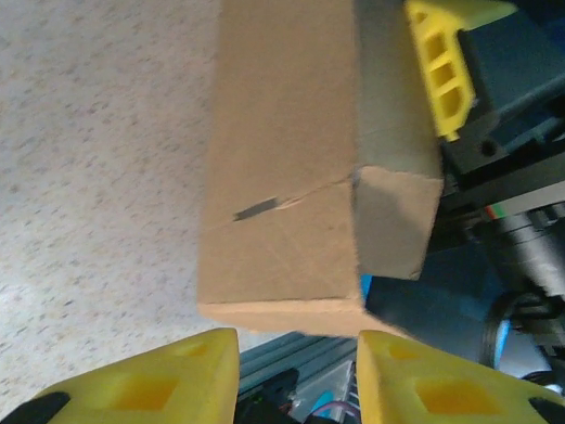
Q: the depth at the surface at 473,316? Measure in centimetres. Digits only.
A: 65.3
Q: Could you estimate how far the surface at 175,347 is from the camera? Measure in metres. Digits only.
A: 0.079
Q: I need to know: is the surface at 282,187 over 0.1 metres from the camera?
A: Yep
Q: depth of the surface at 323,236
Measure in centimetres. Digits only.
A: 15.0
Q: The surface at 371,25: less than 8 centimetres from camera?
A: Nope
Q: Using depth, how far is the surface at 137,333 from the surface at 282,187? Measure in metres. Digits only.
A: 0.232
